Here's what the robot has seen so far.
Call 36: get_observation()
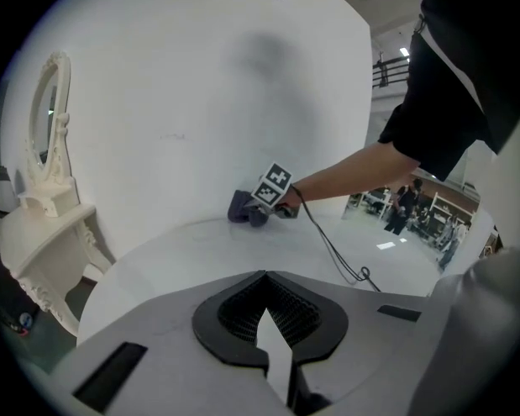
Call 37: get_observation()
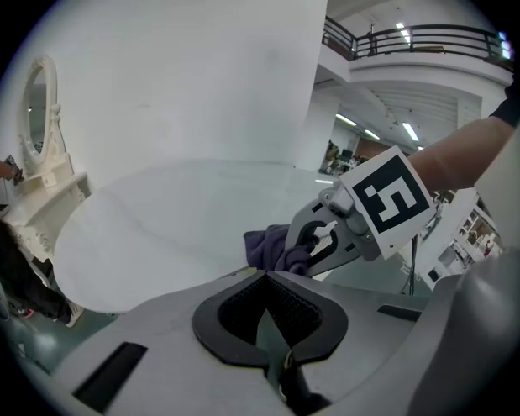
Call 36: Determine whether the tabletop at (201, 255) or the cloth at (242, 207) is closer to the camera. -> the tabletop
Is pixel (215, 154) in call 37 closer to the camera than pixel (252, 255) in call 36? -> no
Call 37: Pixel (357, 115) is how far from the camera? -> approx. 340.2cm
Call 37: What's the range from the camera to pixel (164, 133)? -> approx. 45.5cm
